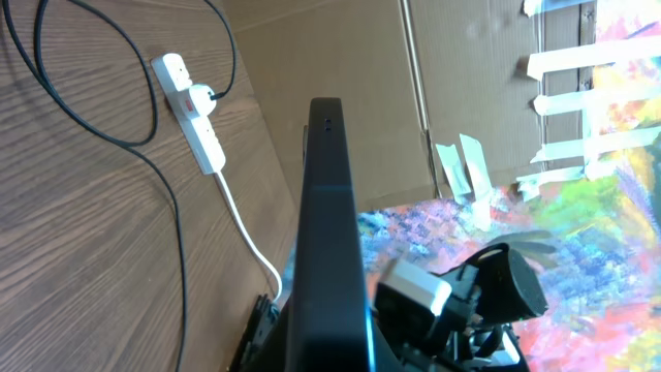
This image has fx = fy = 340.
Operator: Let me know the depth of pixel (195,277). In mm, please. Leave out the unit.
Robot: 521
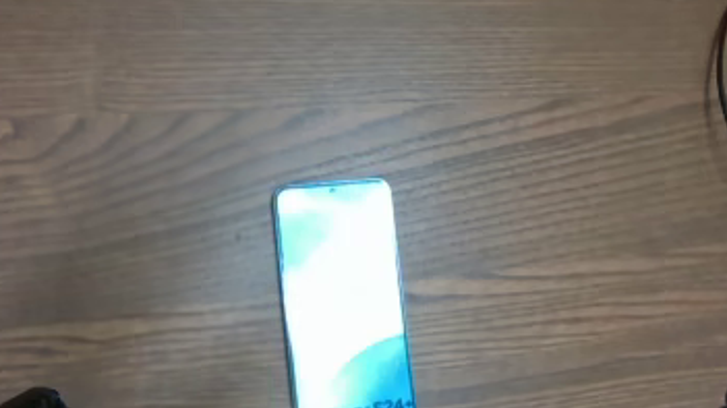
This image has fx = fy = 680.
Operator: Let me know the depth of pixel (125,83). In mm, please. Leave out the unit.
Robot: 427
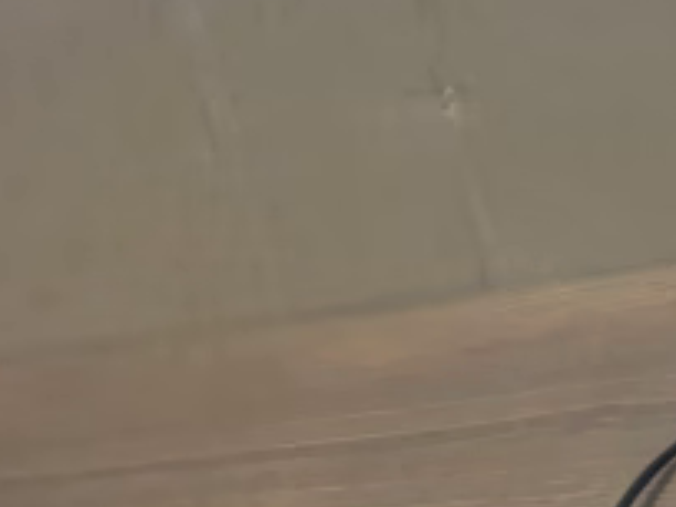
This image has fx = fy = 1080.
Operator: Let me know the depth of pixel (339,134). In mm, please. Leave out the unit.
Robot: 650
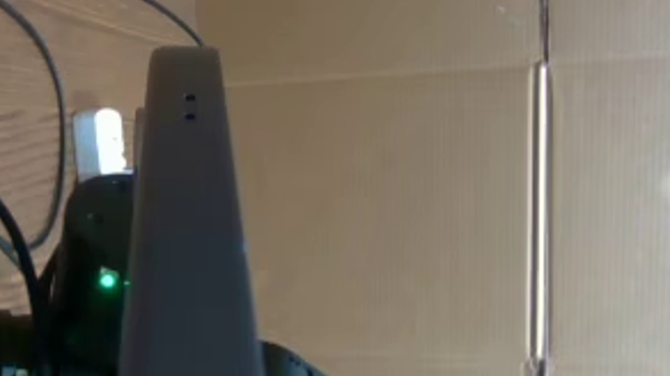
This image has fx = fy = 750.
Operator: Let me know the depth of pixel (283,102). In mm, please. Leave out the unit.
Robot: 1039
